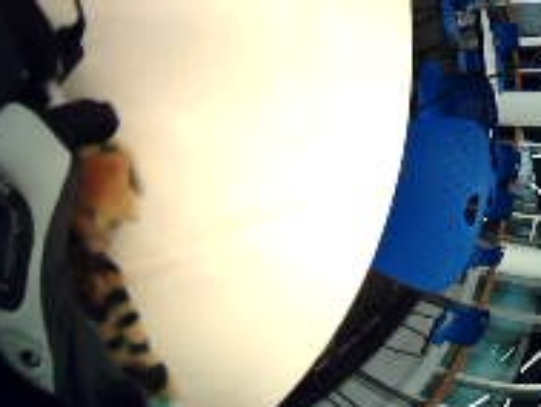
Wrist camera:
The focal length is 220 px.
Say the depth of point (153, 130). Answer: Roughly 8.4cm.
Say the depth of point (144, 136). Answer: Roughly 8.2cm.
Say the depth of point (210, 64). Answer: Roughly 8.5cm.
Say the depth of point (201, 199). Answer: Roughly 10.5cm.
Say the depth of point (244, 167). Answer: Roughly 11.2cm.
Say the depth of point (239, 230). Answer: Roughly 12.1cm.
